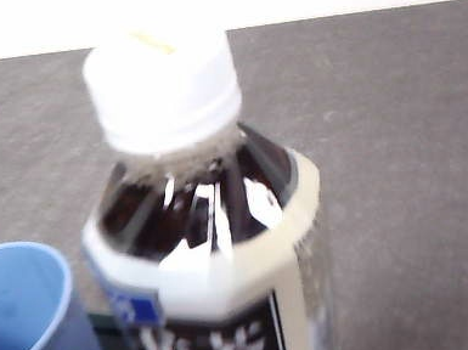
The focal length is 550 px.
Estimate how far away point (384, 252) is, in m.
0.328
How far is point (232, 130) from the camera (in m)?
0.109
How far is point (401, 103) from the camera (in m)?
0.433
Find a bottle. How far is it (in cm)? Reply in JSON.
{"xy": [206, 246], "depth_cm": 10.7}
